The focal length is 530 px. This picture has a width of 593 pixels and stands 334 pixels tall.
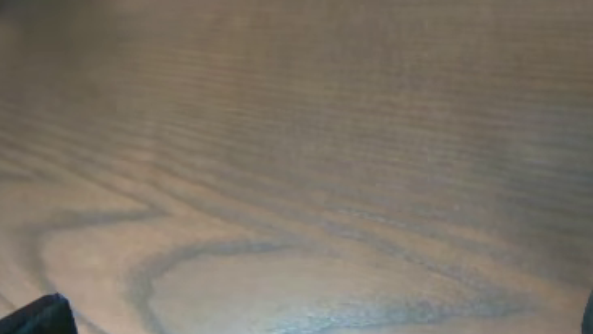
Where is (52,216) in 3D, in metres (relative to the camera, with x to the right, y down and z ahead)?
(-0.155, 0.031, 0.343)

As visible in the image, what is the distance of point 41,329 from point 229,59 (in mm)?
249

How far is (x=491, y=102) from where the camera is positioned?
0.249m

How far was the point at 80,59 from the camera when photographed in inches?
14.85

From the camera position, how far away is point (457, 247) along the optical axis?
0.776 feet

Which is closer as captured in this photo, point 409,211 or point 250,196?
point 409,211

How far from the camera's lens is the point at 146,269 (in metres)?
0.302

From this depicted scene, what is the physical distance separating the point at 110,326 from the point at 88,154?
0.112 m

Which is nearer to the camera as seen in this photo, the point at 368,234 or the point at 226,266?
the point at 368,234

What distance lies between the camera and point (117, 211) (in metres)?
0.322

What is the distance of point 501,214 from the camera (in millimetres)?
233

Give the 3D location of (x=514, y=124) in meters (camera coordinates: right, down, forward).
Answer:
(0.102, -0.020, 0.241)

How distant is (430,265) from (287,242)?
2.87 inches

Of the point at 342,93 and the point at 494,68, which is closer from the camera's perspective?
the point at 494,68

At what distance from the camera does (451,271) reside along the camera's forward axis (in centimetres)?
23.5

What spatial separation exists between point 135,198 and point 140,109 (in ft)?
0.194

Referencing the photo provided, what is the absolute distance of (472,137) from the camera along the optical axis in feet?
0.813

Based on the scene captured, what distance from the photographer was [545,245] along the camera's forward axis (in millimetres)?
222

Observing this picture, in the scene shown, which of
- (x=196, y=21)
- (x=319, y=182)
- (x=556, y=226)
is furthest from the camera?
(x=196, y=21)

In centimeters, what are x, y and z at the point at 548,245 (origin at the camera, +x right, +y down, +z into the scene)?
(10.8, 3.4, 22.1)

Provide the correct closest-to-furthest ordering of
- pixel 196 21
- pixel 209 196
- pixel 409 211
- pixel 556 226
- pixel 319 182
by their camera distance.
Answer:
pixel 556 226
pixel 409 211
pixel 319 182
pixel 209 196
pixel 196 21

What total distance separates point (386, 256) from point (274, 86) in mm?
117

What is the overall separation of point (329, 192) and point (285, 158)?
0.033 meters
